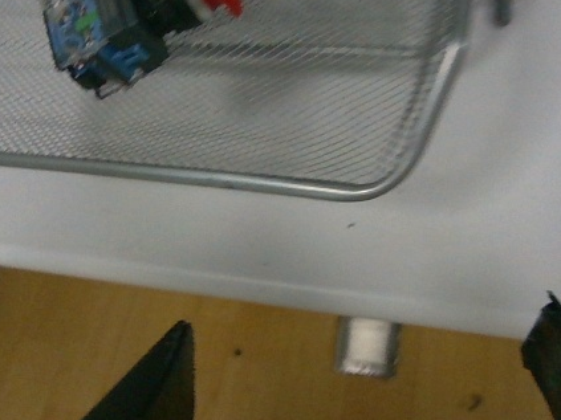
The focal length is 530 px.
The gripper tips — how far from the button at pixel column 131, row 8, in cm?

17.2

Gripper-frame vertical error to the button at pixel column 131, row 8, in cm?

up by 3.2

